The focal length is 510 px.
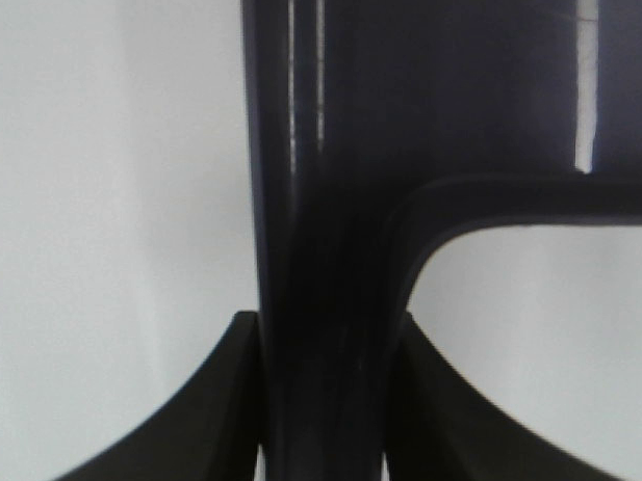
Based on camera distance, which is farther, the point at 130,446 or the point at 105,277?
the point at 105,277

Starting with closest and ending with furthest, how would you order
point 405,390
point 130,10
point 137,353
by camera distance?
1. point 405,390
2. point 130,10
3. point 137,353

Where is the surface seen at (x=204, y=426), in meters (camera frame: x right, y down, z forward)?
(-0.017, 0.027, 0.075)

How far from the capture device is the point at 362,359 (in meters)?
0.138

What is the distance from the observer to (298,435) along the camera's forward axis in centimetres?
13.4

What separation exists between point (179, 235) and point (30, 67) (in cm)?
7.5

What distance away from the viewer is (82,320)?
0.203m

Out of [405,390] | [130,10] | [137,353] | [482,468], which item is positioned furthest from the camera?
[137,353]

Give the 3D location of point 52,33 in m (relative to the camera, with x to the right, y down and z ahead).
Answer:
(-0.089, -0.069, 0.168)

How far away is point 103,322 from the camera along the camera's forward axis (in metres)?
0.203

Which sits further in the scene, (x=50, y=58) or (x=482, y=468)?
(x=50, y=58)

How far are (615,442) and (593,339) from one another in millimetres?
52

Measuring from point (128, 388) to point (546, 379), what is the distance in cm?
17.0

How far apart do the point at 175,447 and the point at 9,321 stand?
0.167 meters

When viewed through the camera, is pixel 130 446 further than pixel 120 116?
No

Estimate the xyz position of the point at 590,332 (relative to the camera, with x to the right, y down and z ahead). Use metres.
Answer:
(0.106, 0.036, 0.208)

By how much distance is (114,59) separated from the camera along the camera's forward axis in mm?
171

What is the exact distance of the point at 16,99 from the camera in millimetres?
175

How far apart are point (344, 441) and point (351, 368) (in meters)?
0.019

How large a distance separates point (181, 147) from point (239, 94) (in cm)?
2.8

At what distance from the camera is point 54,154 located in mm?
181

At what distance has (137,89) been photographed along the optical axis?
17.4cm

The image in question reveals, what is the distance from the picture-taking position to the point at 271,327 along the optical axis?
5.44 inches
